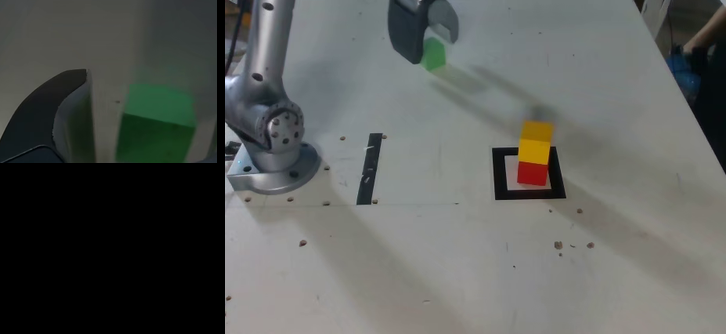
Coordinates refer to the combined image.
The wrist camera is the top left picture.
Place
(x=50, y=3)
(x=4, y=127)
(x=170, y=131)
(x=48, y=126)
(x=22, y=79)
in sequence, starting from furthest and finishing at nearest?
(x=4, y=127)
(x=22, y=79)
(x=50, y=3)
(x=170, y=131)
(x=48, y=126)

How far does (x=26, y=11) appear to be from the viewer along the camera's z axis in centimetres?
15.8

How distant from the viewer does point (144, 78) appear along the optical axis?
16.1 cm

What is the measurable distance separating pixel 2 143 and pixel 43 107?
0.019 metres

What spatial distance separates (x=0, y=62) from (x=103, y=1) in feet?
0.314

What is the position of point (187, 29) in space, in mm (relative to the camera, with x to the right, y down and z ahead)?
(46, -30, 143)

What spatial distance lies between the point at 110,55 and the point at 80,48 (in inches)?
0.84

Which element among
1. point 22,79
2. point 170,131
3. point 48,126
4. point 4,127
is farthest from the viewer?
point 4,127

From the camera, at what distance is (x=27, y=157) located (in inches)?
2.66

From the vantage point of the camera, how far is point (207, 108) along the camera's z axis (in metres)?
0.162

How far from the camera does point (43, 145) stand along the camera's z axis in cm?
7.1

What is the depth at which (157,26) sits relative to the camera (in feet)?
0.477

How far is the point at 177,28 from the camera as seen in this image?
144 millimetres

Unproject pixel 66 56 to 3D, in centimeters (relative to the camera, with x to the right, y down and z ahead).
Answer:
(-3.0, -1.8, 16.6)

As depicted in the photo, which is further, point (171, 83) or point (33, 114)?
point (171, 83)

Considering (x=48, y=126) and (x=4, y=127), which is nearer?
(x=48, y=126)

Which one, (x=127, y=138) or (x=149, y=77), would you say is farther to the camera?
(x=149, y=77)

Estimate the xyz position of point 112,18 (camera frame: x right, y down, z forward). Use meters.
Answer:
(0.002, -0.039, 0.149)

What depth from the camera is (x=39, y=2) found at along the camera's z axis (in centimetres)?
15.3

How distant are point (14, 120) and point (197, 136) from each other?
13.7cm

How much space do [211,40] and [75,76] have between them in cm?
8.8

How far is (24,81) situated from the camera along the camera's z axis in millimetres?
183
